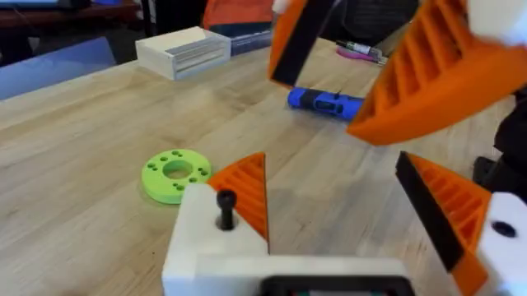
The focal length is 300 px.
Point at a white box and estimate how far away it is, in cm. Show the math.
Pixel: (179, 53)
Opposite edges: (140, 64), (230, 42)
Apparent size = √((230 − 140)² + (64 − 42)²) = 93 px
Physical size ≈ 21.2 cm
Distance from the camera = focal length × physical size ÷ apparent size = 300 × 21.2 ÷ 93 = 68.4 cm
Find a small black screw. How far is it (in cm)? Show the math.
Pixel: (226, 196)
Opposite edges: (226, 190), (226, 230)
Apparent size = 230 − 190 = 40 px
Physical size ≈ 1.8 cm
Distance from the camera = focal length × physical size ÷ apparent size = 300 × 1.8 ÷ 40 = 13.5 cm
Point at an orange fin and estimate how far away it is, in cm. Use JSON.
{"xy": [449, 200], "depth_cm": 15.5}
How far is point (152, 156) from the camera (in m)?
0.430
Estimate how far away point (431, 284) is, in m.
0.315
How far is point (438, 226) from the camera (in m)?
0.152
